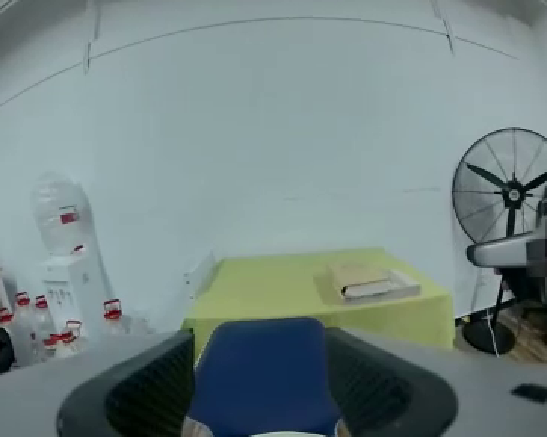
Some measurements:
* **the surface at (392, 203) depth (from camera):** 1.36 m
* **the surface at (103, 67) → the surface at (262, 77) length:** 1.16 m
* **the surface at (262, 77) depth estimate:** 1.25 m
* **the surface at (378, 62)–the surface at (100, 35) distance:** 2.00 m
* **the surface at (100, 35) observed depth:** 1.18 m
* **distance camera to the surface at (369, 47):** 1.22 m
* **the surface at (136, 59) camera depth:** 1.22 m
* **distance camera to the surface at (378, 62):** 1.24 m
